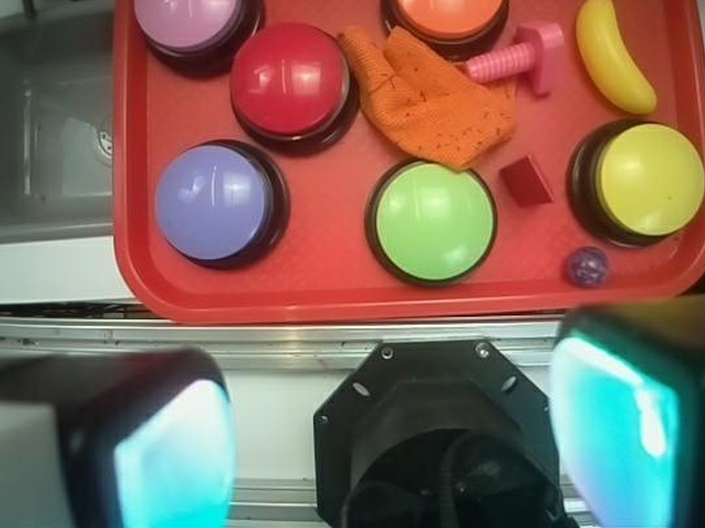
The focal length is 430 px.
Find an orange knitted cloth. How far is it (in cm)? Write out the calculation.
Pixel: (441, 117)
Edge pixels: (350, 67), (509, 137)
Size in the image = √((509 - 350)² + (137 - 67)²) = 174 px
Real size ≈ 10.9 cm
Depth = focal length · real size / size in the image = 430 · 10.9 / 174 = 26.9 cm
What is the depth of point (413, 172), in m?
0.264
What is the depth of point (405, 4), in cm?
26.4
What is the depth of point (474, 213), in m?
0.264
